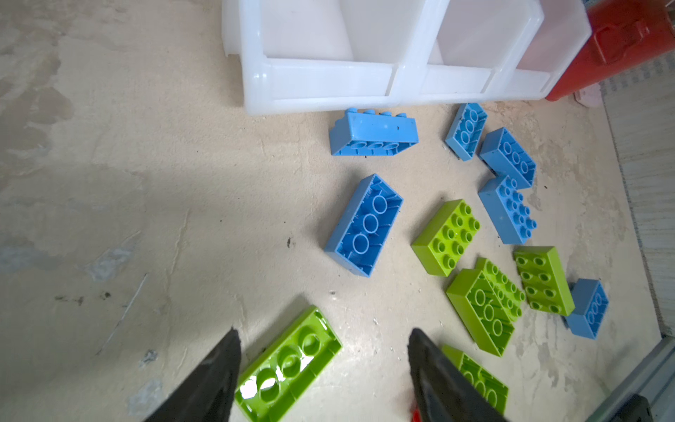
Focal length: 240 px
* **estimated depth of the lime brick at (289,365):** 147 millimetres
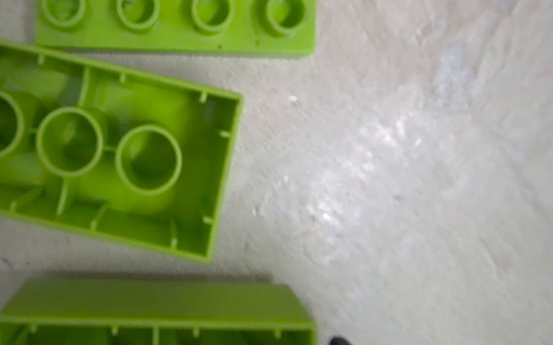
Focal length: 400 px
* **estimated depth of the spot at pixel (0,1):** 82 millimetres
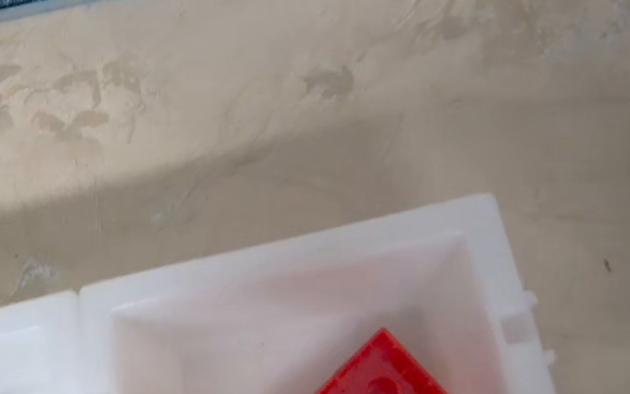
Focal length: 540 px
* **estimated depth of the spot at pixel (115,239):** 242 millimetres
